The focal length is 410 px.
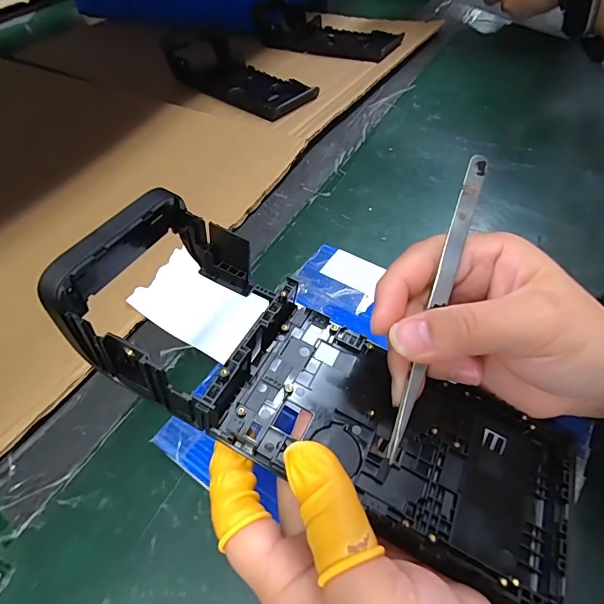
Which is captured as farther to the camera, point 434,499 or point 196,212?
point 196,212

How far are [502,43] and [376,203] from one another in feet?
1.456

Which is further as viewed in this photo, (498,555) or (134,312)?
(134,312)

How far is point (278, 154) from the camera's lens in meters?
0.399

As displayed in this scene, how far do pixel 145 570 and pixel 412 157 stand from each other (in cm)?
39.5

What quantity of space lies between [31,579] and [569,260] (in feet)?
1.325

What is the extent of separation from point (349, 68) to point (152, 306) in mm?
438

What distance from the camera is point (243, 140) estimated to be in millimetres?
424

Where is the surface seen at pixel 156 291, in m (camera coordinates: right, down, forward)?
(-0.109, -0.008, 0.306)

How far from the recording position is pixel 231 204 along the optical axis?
1.199 ft

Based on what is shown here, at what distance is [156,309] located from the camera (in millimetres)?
298

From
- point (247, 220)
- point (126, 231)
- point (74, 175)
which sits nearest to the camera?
point (126, 231)

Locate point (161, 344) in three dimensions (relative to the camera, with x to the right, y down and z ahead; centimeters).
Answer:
(-9.9, 2.9, 28.7)

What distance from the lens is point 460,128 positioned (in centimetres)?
44.9

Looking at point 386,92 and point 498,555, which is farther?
point 386,92

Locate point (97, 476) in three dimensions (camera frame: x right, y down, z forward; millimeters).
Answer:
(-117, 100, 239)

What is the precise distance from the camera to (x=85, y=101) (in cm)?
50.8

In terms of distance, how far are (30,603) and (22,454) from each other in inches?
3.10

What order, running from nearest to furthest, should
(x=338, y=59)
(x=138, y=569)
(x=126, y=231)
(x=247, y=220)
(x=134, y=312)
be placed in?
(x=126, y=231) → (x=138, y=569) → (x=134, y=312) → (x=247, y=220) → (x=338, y=59)

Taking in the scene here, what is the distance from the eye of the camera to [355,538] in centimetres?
12.0

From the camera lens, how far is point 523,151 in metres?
0.416

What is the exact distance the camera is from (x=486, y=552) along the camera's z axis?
15.3 centimetres

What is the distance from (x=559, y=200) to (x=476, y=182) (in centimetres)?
24.2
